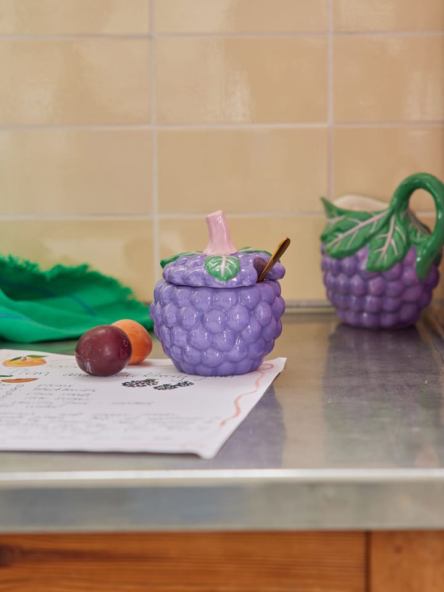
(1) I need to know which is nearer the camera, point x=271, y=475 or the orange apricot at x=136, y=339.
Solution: point x=271, y=475
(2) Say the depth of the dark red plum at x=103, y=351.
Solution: 98.2 cm
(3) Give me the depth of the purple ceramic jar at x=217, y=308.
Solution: 97.5 cm
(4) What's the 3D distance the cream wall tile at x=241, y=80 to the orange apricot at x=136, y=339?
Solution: 40.2 cm
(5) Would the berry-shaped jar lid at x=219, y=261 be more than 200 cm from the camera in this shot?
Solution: nope
